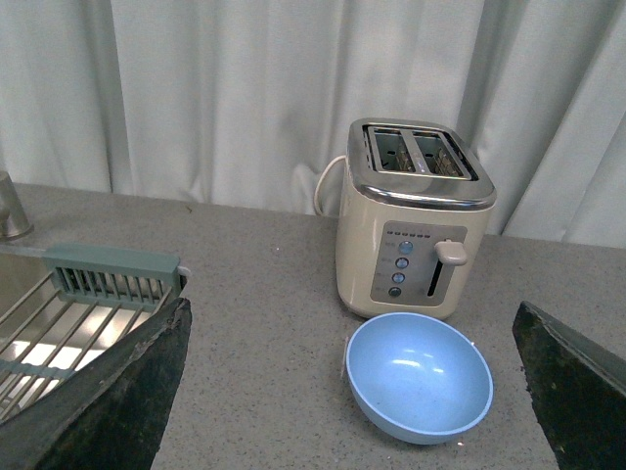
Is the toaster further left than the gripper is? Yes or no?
No.

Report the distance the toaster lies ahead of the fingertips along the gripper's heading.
About 10.6 inches along the axis.

